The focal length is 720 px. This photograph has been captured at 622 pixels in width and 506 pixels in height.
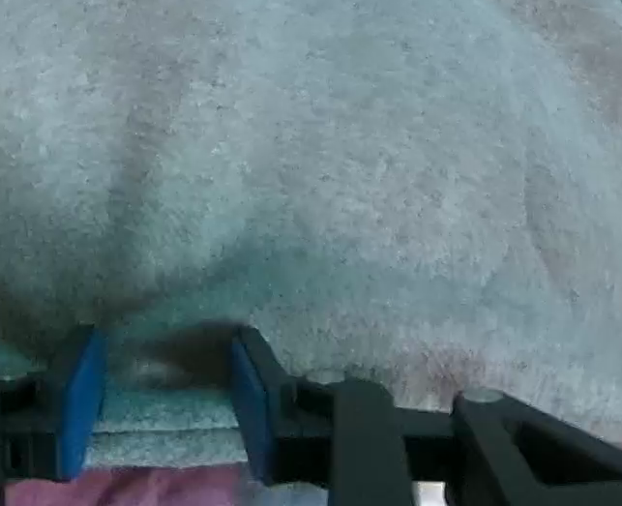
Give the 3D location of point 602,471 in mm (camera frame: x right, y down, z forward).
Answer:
(37, 27, 83)

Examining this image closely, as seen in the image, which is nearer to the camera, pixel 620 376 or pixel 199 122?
pixel 199 122

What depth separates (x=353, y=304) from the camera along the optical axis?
0.551 ft

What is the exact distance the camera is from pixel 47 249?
143 mm

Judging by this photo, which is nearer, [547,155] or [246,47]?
[246,47]

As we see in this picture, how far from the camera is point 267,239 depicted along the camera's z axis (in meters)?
0.164

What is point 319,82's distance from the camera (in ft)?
0.588

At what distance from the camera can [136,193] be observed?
15.5 cm

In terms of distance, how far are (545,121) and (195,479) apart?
0.144 m

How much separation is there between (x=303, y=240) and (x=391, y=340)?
0.103 ft

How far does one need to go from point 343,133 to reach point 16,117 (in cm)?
7.9

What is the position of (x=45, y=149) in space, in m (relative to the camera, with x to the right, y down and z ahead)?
(-0.057, -0.022, 0.147)

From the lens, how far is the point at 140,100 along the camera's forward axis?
0.161 metres

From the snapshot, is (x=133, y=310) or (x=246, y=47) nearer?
(x=133, y=310)

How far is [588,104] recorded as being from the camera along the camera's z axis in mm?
226

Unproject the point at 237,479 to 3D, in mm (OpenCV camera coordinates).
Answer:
(-15, 51, 157)

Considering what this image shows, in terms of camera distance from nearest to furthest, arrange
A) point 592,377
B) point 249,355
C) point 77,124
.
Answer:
1. point 249,355
2. point 77,124
3. point 592,377

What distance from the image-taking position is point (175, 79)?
164 millimetres

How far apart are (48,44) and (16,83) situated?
0.043 feet

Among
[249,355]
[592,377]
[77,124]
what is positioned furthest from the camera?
[592,377]

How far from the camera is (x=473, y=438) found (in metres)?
0.091

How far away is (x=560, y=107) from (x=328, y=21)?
0.273 feet

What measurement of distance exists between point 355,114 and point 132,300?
2.92 inches
